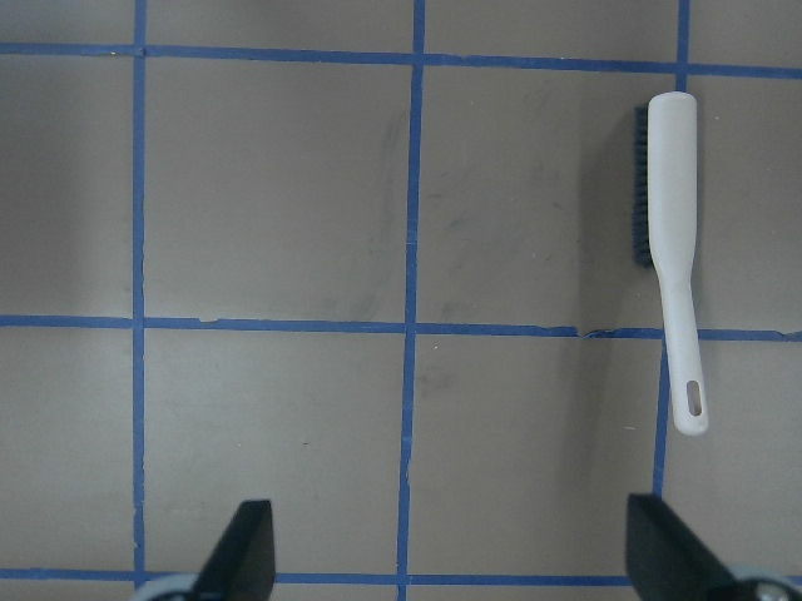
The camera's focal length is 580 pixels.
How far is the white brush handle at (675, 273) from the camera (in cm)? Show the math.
Actual size ≈ 28.1 cm
Edge pixels: (669, 93), (682, 432)
Size in pixels = sqrt((682 - 669)^2 + (432 - 93)^2) = 339 px
Distance = focal length * actual size / size in pixels = 580 * 28.1 / 339 = 48.1 cm
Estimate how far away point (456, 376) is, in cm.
53.7
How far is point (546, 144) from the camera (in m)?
0.52
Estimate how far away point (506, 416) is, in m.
0.54
